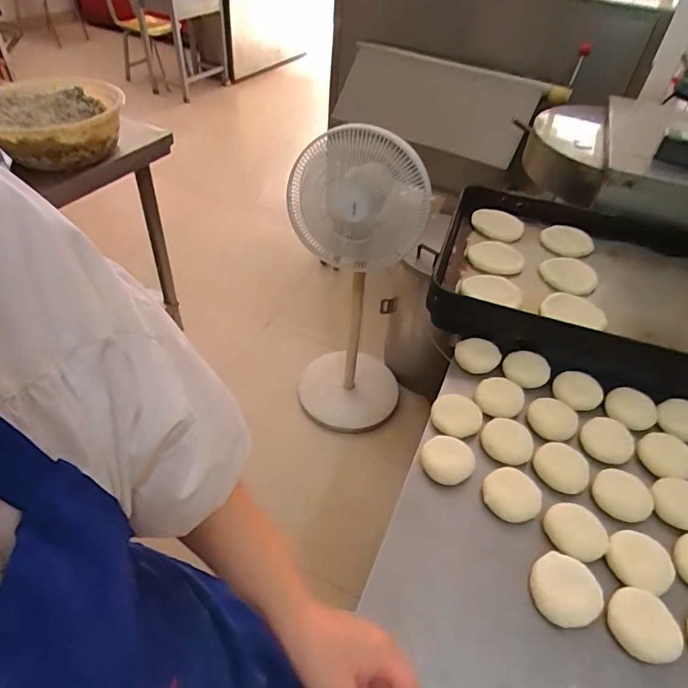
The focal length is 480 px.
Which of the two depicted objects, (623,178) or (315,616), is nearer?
(315,616)

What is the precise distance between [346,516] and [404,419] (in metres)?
0.474

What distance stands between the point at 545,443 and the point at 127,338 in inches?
22.49

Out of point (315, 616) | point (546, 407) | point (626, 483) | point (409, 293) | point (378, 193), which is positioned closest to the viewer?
point (315, 616)

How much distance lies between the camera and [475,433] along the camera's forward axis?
66.5 cm

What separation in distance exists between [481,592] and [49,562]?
451mm

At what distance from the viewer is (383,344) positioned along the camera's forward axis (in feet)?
5.780

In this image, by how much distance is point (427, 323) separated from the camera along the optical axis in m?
1.565

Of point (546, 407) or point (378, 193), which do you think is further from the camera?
point (378, 193)

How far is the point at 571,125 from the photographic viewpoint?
1.637 m

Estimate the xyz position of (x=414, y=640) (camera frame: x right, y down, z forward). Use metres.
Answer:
(0.069, 0.292, 0.471)

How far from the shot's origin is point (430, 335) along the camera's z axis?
1.571 metres

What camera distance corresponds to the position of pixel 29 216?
0.729 feet

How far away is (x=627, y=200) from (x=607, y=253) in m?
0.114

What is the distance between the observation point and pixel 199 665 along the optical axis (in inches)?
15.91

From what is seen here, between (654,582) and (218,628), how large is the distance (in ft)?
1.540

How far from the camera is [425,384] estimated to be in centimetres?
169.7

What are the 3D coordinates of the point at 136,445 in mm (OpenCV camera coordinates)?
(-122, 60, 281)

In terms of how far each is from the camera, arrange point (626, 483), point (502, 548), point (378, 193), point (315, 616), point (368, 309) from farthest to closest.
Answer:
point (368, 309) > point (378, 193) > point (626, 483) > point (502, 548) > point (315, 616)

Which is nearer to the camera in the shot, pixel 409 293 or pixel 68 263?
pixel 68 263

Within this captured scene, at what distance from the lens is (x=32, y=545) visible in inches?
7.76

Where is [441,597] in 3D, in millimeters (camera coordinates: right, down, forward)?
(103, 268, 505)

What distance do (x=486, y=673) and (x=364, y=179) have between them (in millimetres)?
1126
